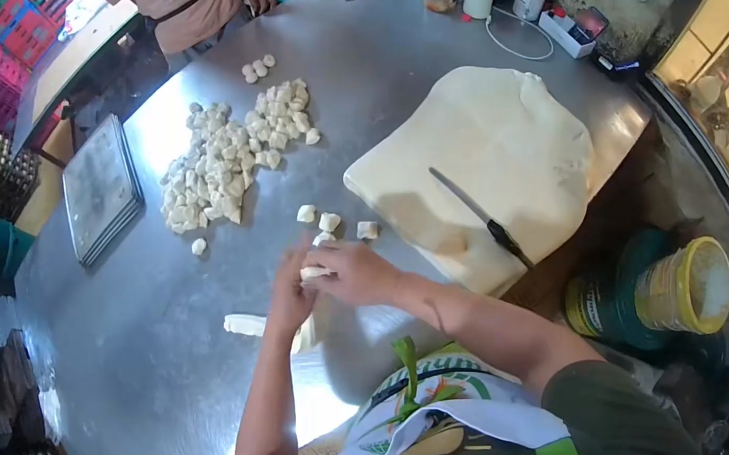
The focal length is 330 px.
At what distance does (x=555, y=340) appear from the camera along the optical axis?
329 mm

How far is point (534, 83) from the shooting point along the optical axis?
0.725m

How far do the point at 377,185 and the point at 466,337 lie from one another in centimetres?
39.2

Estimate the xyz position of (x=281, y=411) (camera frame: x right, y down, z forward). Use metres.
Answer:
(-0.120, 0.264, 0.404)

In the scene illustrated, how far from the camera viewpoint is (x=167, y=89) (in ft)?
2.979

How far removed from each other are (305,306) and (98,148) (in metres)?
0.984

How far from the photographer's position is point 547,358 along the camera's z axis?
1.102ft

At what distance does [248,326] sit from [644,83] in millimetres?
1352

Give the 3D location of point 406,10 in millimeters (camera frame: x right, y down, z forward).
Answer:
(139, -720, 903)

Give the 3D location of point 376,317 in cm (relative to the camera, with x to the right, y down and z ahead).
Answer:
(2.4, 18.0, 64.0)

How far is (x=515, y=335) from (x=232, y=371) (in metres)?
0.581

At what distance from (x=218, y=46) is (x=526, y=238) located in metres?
1.131

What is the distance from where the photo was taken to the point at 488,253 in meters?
0.622

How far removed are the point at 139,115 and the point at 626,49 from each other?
1.635 m

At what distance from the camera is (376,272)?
0.435 meters

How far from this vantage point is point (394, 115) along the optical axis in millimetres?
785

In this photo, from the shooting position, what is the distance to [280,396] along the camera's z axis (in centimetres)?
41.7

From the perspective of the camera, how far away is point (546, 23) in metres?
0.807
